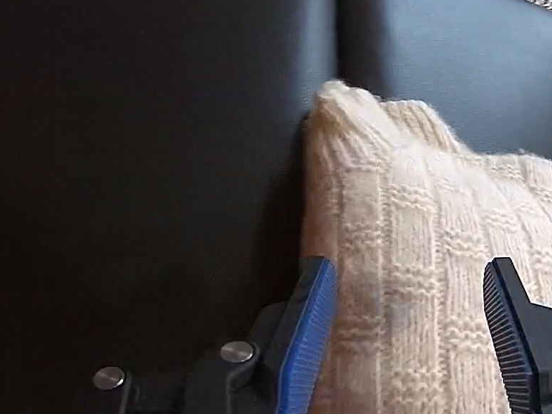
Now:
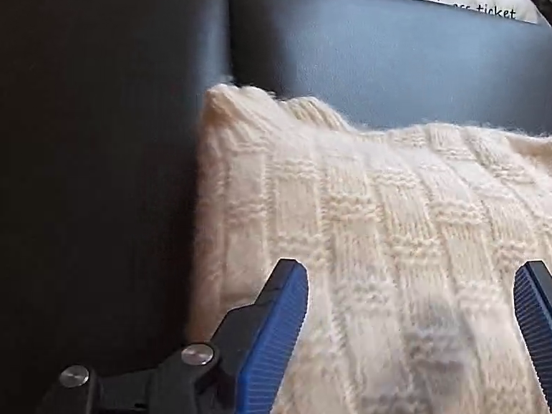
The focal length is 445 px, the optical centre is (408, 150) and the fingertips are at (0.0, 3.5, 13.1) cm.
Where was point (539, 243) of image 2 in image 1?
out of view
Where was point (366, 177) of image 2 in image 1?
[476, 215]
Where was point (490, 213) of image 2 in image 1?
out of view
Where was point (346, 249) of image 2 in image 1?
[458, 284]
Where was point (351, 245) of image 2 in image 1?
[462, 281]
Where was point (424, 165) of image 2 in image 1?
[524, 208]
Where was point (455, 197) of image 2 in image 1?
[551, 247]
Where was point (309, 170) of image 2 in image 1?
[425, 200]
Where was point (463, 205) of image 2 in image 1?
out of view
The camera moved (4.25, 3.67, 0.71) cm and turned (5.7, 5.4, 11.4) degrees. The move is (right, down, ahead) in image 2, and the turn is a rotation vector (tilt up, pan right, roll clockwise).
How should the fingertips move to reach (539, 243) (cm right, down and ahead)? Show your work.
Match in image 1: out of view, so can't triangulate
Estimated depth ~ 18.3 cm
Right of the camera ~ 5.7 cm
Down from the camera ~ 4.0 cm
From the fingertips = (right, down, depth) - fingertips = (5.7, 4.0, 18.3) - (0.0, 3.5, 13.1) = (5.7, 0.5, 5.2) cm
Between the fingers? no
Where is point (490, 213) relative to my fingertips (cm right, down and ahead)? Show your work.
Match in image 1: out of view, so can't triangulate
Estimated depth ~ 19.3 cm
Right of the camera = (x - centre x) * depth / focal length = (490 - 408) * 19.3 / 445 = 3.6 cm
Down from the camera = (y - centre y) * depth / focal length = (213 - 150) * 19.3 / 445 = 2.7 cm
From the fingertips = (right, down, depth) - fingertips = (3.6, 2.7, 19.3) - (0.0, 3.5, 13.1) = (3.6, -0.8, 6.2) cm
Between the fingers? no
